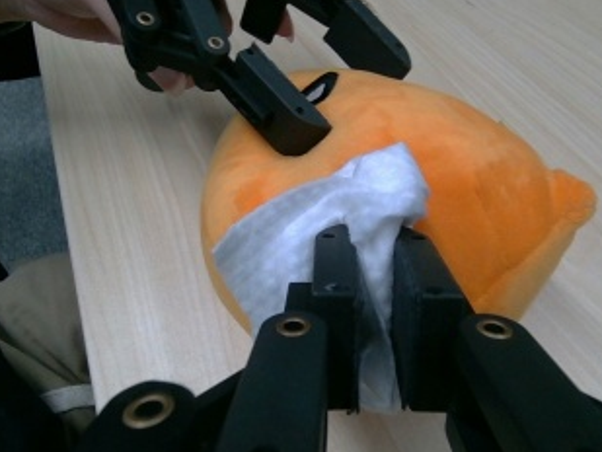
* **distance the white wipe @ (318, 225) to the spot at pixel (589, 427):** 62 millimetres.
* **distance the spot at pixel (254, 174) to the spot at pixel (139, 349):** 119 millimetres.
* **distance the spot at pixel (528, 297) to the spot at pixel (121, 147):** 248 millimetres.
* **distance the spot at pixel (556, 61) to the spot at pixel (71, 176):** 345 millimetres.
